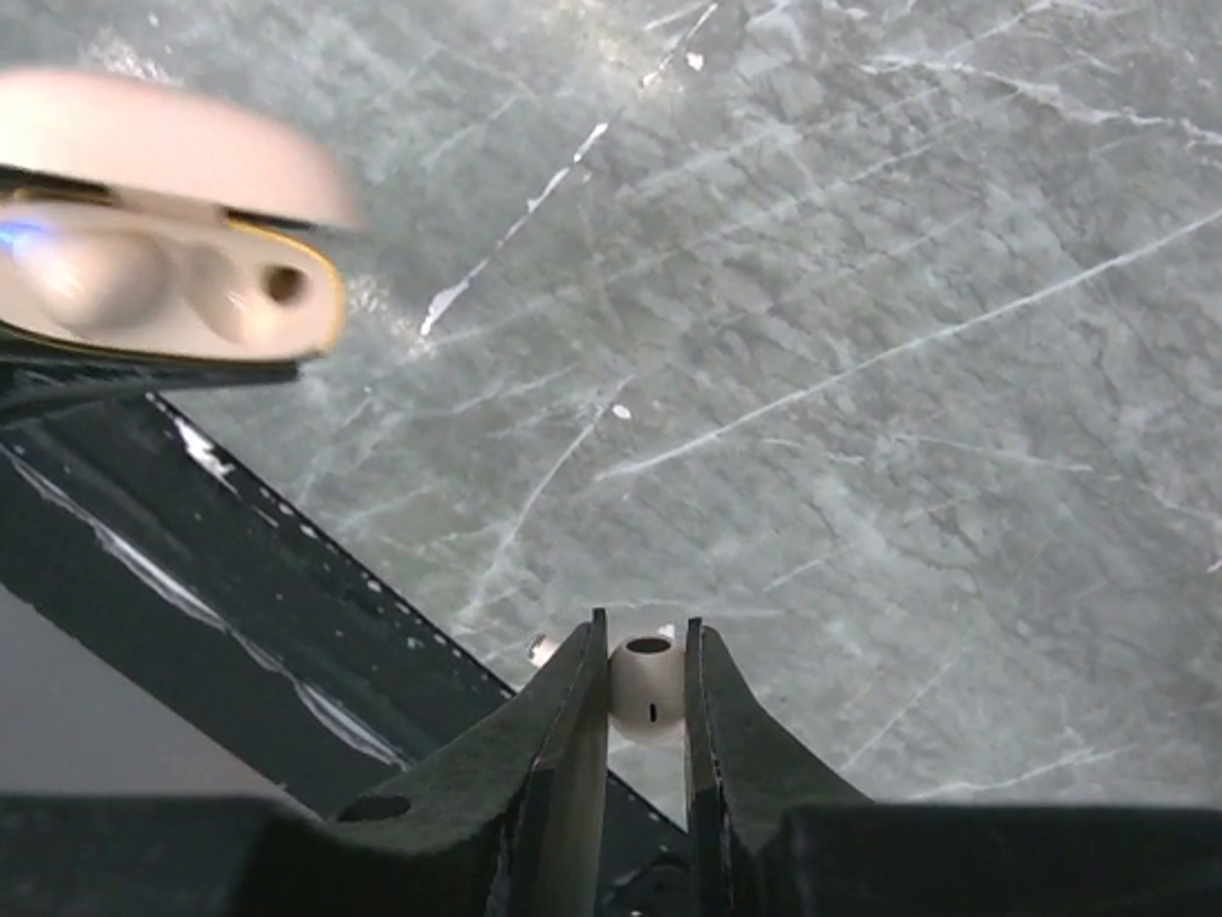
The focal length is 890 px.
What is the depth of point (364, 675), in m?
0.417
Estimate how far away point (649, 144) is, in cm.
35.4
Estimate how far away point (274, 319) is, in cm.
14.8
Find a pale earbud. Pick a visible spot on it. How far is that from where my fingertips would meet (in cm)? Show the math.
Where the fingertips would meet: at (643, 642), depth ≈ 14.9 cm
Pale earbud: at (93, 281), depth ≈ 12.8 cm
Ahead = object depth − fingertip depth = 12.8 − 14.9 = -2.1 cm
Right of the fingertips ≈ -8.0 cm
Down from the fingertips ≈ -5.5 cm
Total distance = √(ahead² + right² + down²) = √((-2.1)² + (-8.0)² + (-5.5)²) = 9.9 cm
